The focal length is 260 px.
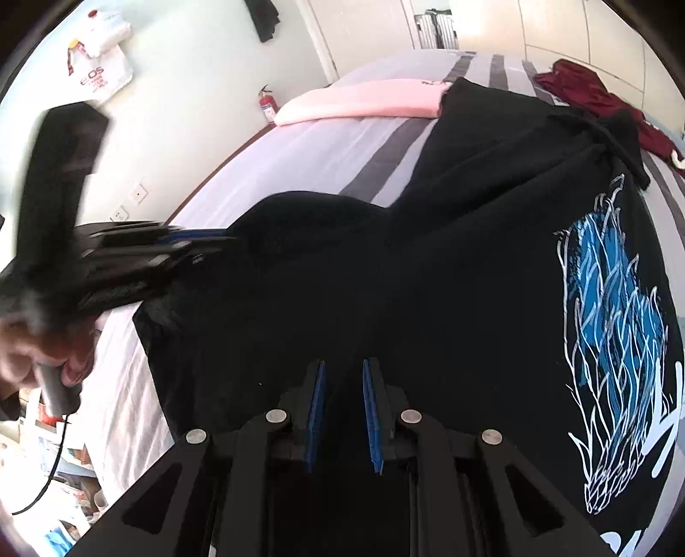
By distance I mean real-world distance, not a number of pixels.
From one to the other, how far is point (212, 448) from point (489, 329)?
0.529 feet

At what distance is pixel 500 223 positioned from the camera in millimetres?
182

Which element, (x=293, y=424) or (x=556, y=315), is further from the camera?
(x=556, y=315)

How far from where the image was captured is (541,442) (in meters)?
0.11

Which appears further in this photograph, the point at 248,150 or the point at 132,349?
the point at 248,150

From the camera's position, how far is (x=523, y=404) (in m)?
0.13

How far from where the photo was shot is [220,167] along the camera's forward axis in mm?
1459

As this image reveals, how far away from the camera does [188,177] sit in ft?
4.40

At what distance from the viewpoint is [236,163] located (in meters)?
0.40

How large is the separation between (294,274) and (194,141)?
1.65 meters

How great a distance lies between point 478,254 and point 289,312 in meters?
0.15

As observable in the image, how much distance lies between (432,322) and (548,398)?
0.10 metres

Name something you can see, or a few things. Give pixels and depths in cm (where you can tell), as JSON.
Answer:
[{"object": "bed", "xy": [325, 141], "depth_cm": 33.4}, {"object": "maroon garment", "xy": [591, 90]}, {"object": "folded pink garment", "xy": [364, 102], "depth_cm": 36.7}, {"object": "blue-and-white printed graphic", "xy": [616, 334]}, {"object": "black T-shirt", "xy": [429, 274], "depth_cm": 18.0}, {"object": "red fire extinguisher", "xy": [268, 105], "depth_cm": 144.5}]

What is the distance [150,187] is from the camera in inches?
46.55

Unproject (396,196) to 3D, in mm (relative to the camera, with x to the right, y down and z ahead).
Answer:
(47, -89, 225)

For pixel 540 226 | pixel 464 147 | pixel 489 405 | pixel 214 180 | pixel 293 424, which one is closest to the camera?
pixel 293 424

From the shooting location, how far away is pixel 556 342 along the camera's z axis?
0.435 feet

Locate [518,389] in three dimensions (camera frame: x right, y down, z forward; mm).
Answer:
(106, 57, 130)
